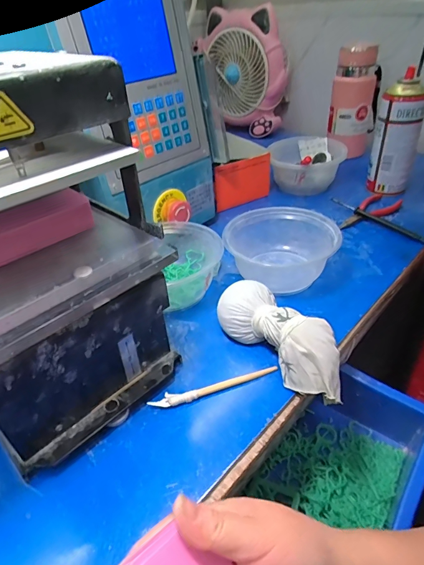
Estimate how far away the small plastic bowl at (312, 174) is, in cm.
65.9
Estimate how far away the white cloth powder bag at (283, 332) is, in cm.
35.4
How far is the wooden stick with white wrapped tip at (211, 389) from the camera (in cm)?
33.9
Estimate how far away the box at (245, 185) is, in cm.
60.7
